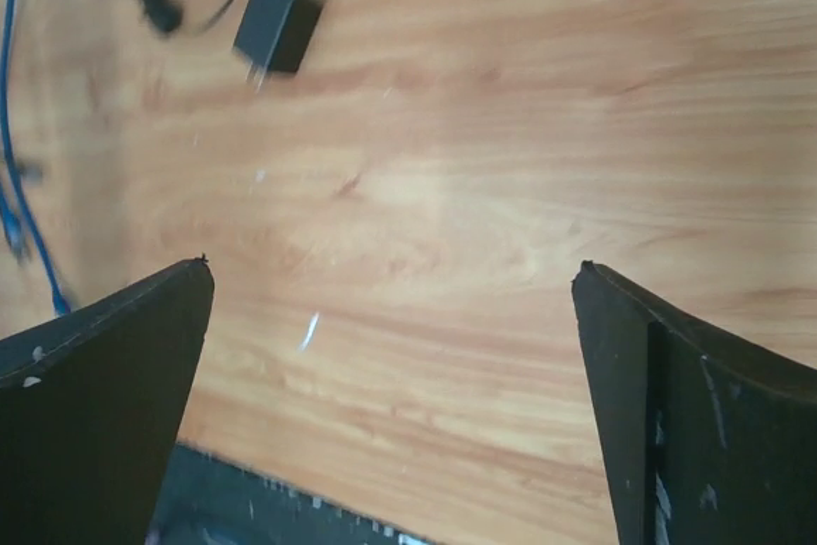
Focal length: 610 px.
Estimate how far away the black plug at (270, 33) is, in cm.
35.4
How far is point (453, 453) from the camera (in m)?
0.333
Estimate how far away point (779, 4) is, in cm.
22.7
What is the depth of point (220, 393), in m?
0.445
